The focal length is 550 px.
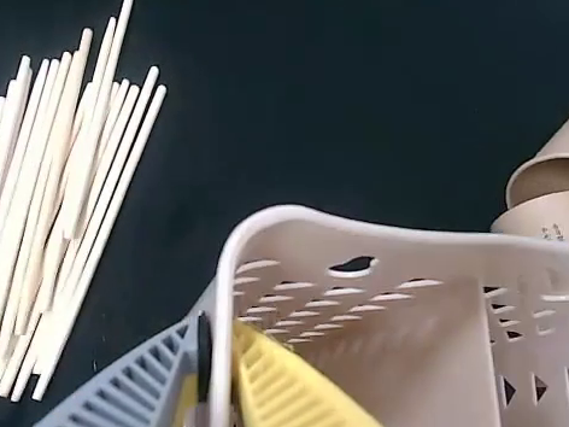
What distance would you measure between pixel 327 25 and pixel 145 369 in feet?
1.073

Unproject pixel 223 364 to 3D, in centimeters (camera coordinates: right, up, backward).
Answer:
(-1.2, -3.1, -10.9)

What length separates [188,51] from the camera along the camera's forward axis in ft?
1.166

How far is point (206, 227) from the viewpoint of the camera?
0.310 metres

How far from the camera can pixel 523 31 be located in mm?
415

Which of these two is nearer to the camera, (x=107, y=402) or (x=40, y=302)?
(x=107, y=402)

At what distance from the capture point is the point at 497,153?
37.0 cm

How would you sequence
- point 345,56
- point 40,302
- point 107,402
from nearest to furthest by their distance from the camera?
point 107,402 → point 40,302 → point 345,56

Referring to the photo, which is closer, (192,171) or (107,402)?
(107,402)

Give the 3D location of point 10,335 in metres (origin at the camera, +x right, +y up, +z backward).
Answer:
(-0.134, -0.060, -0.258)

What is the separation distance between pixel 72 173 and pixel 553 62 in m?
0.337

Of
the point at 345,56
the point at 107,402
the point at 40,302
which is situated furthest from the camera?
the point at 345,56

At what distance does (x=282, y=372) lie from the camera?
4.14 inches

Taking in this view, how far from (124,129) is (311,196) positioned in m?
0.119

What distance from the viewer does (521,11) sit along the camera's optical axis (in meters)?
0.423

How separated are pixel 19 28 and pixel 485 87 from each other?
30.7 centimetres

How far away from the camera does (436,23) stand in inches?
15.89

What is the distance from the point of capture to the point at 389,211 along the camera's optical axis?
13.31 inches

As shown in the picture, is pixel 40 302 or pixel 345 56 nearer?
pixel 40 302

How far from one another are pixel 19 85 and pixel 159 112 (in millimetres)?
84

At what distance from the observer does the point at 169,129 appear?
0.331 metres

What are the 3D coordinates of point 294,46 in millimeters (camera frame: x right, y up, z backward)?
(6, 112, -374)

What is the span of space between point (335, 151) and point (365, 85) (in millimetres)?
57
